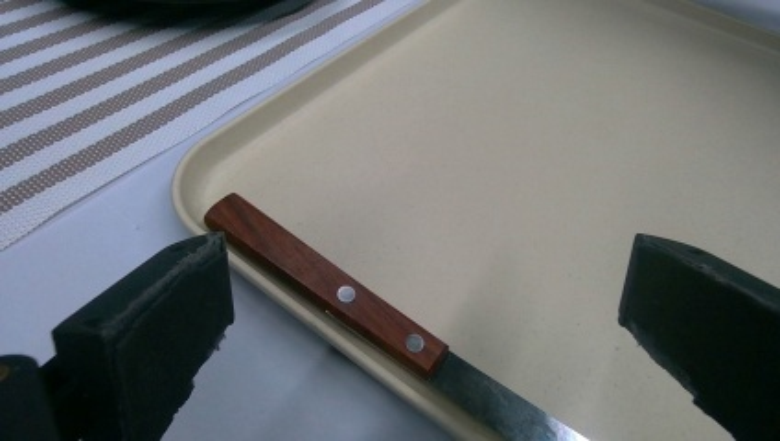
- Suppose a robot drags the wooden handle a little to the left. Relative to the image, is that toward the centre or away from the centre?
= away from the centre
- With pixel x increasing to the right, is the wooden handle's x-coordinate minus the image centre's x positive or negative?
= negative
